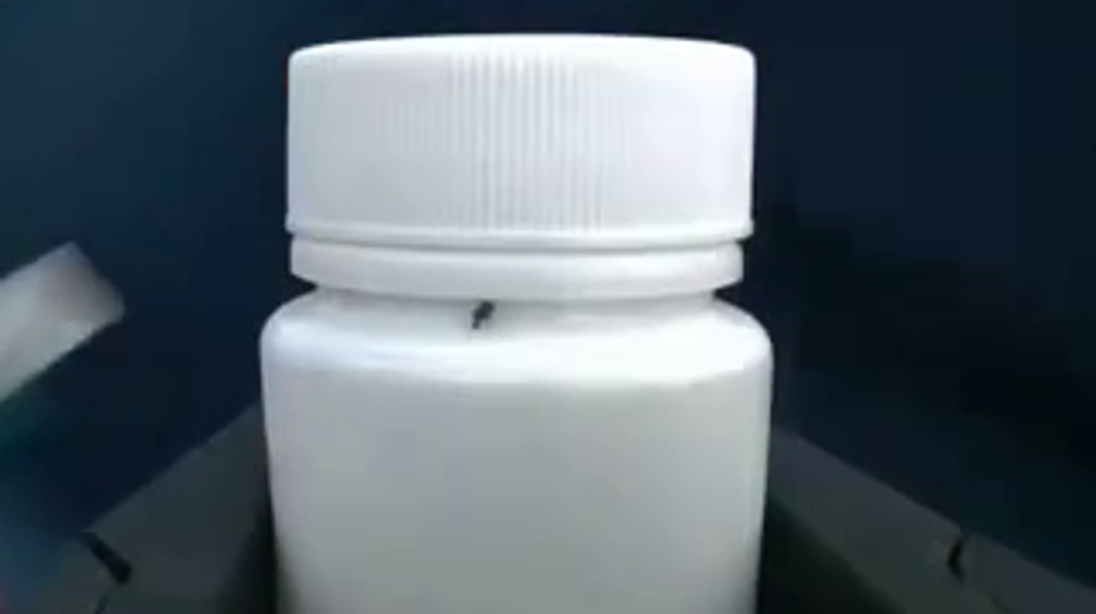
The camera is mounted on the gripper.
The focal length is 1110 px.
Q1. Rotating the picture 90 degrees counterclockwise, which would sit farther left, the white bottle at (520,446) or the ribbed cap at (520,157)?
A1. the ribbed cap

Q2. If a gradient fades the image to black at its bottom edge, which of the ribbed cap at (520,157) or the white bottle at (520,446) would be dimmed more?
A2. the white bottle

